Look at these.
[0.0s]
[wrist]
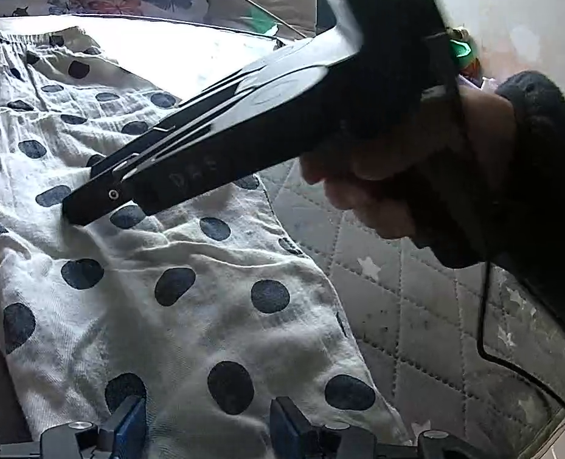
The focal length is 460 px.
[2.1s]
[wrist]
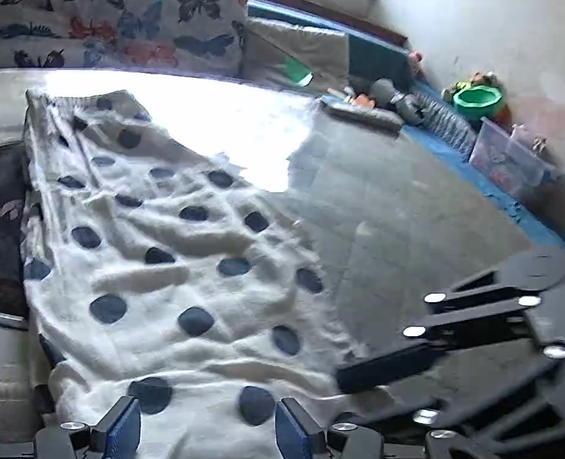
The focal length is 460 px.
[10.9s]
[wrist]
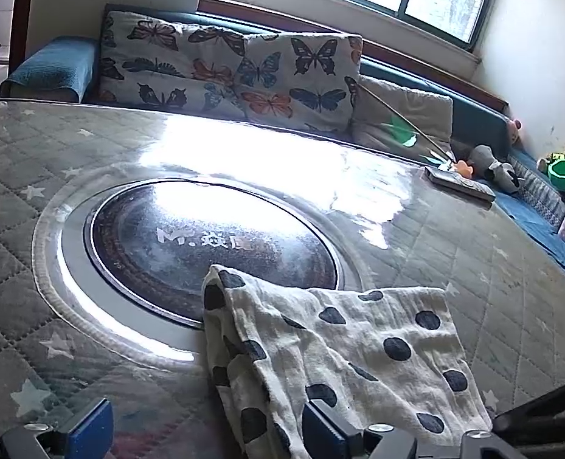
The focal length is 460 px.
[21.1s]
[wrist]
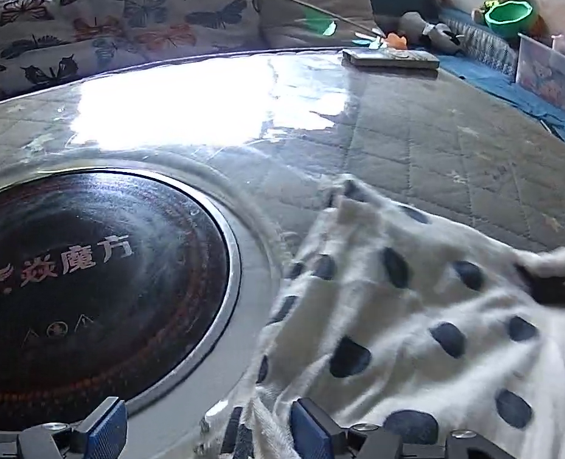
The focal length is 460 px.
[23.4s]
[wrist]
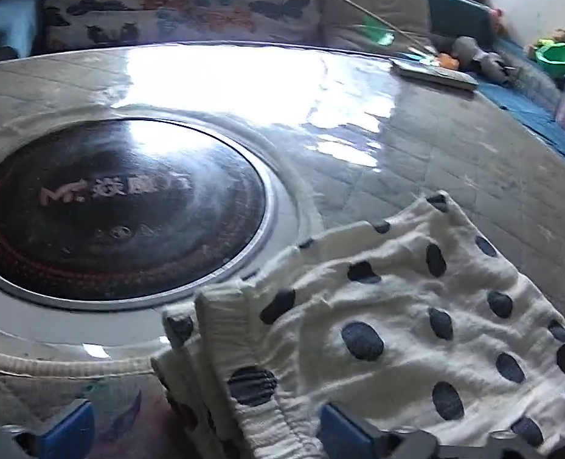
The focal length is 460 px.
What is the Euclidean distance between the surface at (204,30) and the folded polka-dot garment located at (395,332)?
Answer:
Estimated: 71.8 inches.
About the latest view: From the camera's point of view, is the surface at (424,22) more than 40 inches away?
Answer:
Yes.
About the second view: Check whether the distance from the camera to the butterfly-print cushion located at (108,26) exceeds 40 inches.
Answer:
Yes.
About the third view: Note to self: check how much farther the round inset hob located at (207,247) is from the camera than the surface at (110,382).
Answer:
Looks like 6.2 inches.
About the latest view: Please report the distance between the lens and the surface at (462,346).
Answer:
8.6 inches.
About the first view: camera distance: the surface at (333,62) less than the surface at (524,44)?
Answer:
Yes.
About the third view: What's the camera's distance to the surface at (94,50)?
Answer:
67.9 inches from the camera.
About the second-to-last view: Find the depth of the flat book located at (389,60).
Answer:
Roughly 25.7 inches.
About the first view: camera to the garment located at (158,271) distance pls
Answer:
Around 8.1 inches.
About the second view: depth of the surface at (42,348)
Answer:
The depth is 7.4 inches.
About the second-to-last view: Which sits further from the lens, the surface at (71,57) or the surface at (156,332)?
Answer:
The surface at (71,57), I'd say.
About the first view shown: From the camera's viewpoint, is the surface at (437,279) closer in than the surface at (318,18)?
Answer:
Yes.
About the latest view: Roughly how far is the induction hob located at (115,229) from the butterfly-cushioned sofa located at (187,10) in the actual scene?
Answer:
Estimated: 67.9 inches.
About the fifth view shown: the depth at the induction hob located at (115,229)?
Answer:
Approximately 11.8 inches.
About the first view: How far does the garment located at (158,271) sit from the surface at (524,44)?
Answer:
The distance is about 99.1 inches.
